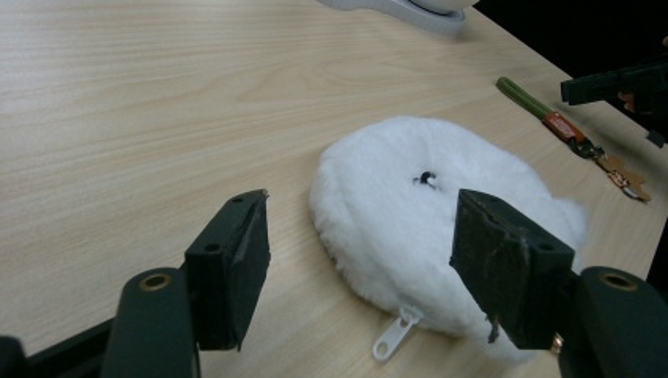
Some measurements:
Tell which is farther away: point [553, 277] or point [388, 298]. Farther: point [388, 298]
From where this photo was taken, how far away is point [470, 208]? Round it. 4 inches from the camera.
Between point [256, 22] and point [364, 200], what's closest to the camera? The nearer one is point [364, 200].
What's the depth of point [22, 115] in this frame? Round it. Approximately 6 inches.
